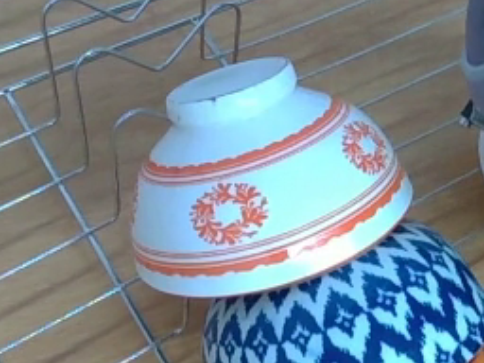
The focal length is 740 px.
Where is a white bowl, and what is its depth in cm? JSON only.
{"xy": [273, 184], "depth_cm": 23.9}
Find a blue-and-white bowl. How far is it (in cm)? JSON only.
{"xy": [320, 354], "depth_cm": 24.0}
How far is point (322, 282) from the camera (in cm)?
24.5
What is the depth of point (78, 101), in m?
0.39
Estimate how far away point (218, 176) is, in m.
0.24
